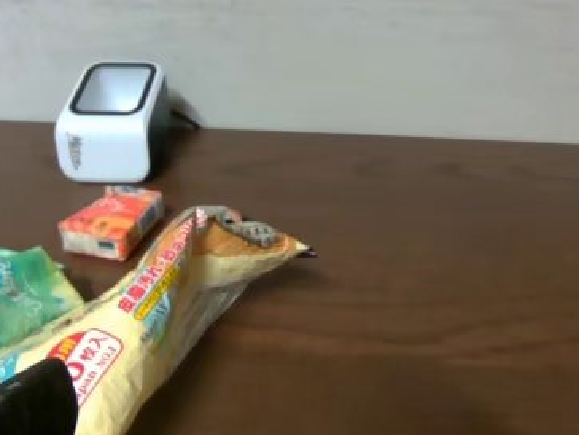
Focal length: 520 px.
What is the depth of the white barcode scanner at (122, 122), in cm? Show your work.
Real size ≈ 10.3 cm
Edge pixels: (56, 122), (167, 122)
Apparent size = 167 - 56 = 111 px
Distance = focal length × real size / apparent size = 520 × 10.3 / 111 = 48.3 cm
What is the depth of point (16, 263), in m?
0.309
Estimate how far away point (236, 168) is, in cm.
53.2
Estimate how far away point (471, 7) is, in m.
0.534
